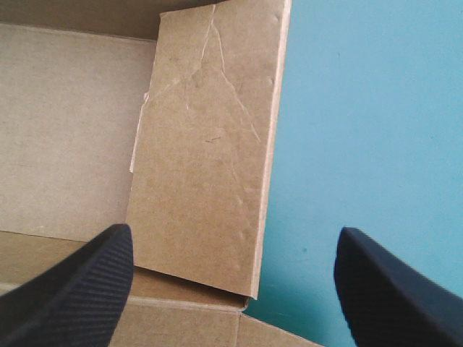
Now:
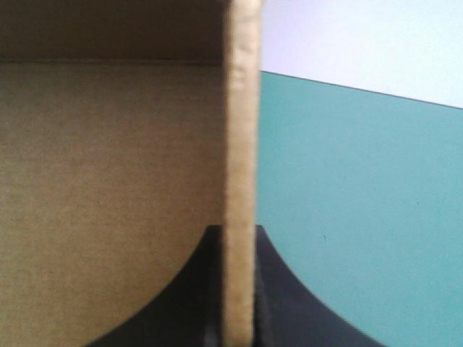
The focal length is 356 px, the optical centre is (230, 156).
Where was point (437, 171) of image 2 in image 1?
out of view
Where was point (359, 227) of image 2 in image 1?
[376, 43]
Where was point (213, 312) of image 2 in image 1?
on the gripper
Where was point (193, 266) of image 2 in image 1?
on the gripper
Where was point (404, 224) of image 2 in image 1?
[433, 39]
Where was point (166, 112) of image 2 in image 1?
out of view
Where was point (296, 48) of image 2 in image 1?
out of view
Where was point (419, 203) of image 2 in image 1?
[455, 13]
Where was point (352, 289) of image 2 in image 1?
[361, 120]
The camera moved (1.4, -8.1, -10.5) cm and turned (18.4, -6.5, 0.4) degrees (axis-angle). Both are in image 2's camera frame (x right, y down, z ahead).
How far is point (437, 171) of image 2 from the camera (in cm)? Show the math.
In image 1: out of view, so can't triangulate
Estimated depth ≈ 44.0 cm
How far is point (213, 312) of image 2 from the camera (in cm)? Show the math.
In image 1: it moves with the camera, so can't triangulate
Estimated depth ≈ 7.1 cm
